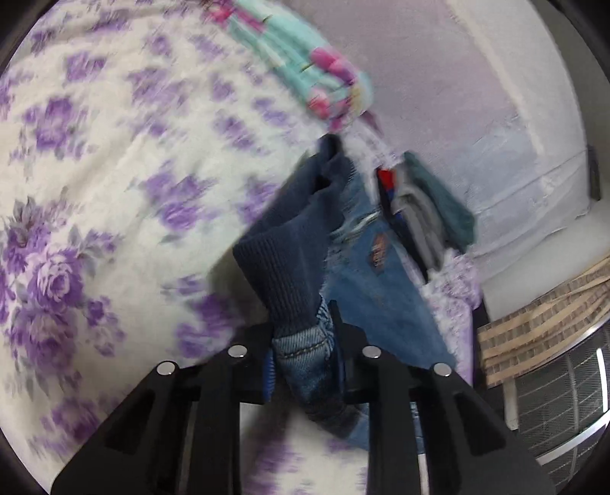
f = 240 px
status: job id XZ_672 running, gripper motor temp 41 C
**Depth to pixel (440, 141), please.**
about 0.656 m

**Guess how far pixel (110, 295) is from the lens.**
about 0.069 m

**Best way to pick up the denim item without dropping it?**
Pinch a thick fold and lift slowly

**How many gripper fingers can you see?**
Two

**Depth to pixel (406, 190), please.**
about 0.406 m

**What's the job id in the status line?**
XZ_672

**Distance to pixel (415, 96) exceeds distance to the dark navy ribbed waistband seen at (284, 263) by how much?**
about 0.495 m

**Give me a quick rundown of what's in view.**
A black two-fingered gripper is at a bunched blue denim item with a ribbed navy band, lying on a white sheet with purple flowers. Behind it are some folded dark, grey and teal fabrics, and a rolled aqua cloth with a pink pattern is at the top. A pale wall or panel and a tan striped cloth are off to the right.

